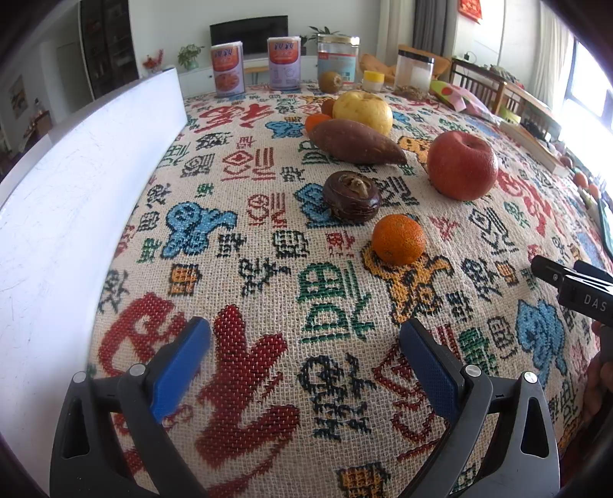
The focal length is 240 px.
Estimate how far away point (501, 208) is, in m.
0.179
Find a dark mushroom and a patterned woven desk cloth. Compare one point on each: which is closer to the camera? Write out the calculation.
Dark mushroom: pixel (352, 196), depth ≈ 14.6 cm
Patterned woven desk cloth: pixel (305, 400), depth ≈ 9.3 cm
Comparison: 9.3 < 14.6
Answer: patterned woven desk cloth
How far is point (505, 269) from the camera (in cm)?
13.3
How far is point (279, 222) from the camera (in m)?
0.160
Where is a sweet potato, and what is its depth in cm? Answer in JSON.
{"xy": [354, 142], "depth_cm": 18.6}
